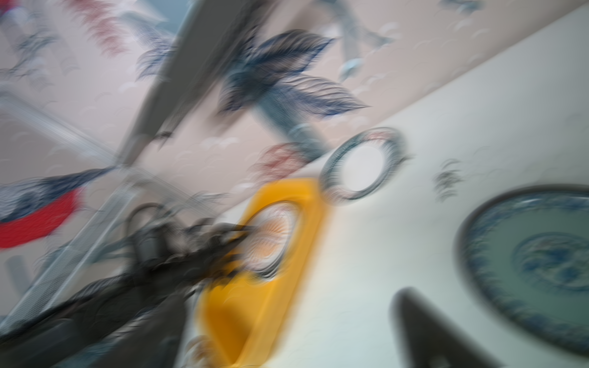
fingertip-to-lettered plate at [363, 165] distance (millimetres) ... 407
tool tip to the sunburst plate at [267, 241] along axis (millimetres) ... 325
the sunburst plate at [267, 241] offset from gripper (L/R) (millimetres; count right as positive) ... -58
